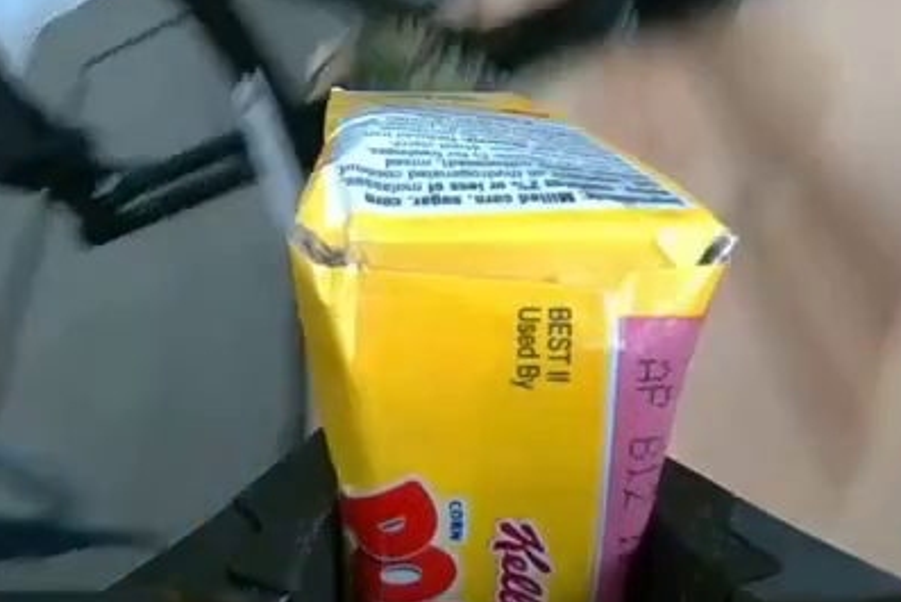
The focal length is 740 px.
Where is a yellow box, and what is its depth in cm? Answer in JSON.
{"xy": [509, 260], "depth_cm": 6.3}
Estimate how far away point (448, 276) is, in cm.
6.3
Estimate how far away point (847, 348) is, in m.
0.43
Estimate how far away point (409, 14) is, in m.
0.62
